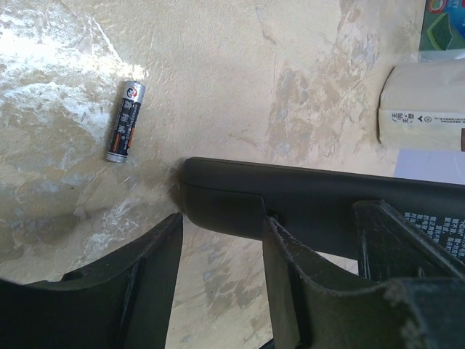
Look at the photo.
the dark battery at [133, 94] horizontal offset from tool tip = Left: 4 cm.
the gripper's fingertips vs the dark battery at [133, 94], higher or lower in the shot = Lower.
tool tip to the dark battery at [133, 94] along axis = 5 cm.
